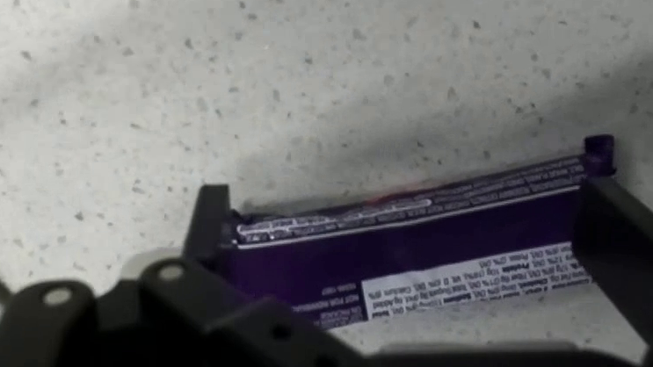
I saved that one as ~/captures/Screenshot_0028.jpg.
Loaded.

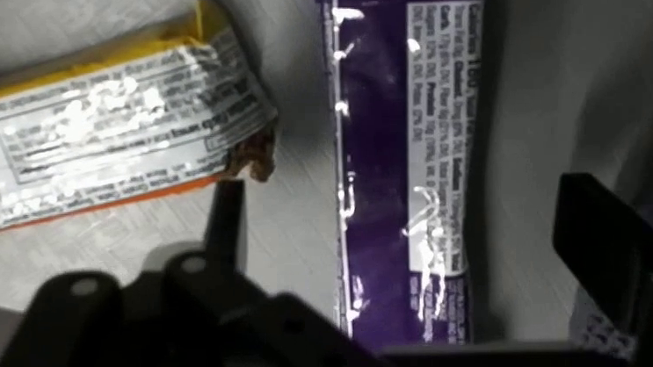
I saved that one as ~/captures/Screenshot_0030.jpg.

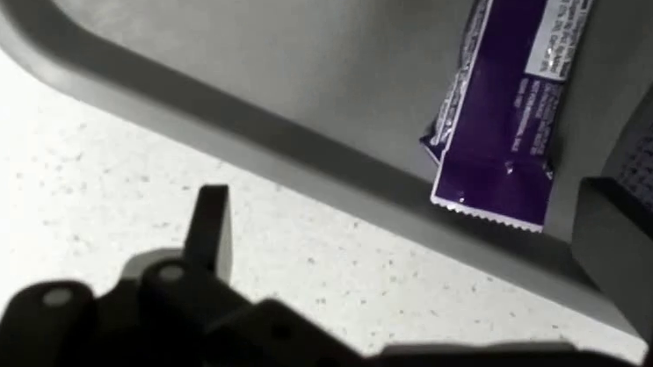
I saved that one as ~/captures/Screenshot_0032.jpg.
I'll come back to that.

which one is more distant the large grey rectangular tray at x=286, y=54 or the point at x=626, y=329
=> The point at x=626, y=329.
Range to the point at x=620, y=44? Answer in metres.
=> 0.237 m.
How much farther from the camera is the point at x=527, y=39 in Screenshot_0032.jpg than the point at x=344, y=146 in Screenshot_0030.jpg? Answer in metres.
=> 0.049 m.
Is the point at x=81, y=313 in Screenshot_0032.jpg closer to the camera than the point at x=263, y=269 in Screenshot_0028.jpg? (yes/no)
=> Yes.
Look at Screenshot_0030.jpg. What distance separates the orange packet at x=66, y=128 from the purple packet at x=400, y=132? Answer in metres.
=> 0.084 m.
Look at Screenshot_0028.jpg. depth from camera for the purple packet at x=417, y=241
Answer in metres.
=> 0.195 m.
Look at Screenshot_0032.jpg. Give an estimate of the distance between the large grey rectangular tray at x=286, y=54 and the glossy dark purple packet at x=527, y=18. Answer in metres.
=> 0.084 m.
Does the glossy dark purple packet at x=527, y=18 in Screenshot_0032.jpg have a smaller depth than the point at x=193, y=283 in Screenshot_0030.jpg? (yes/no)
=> No.
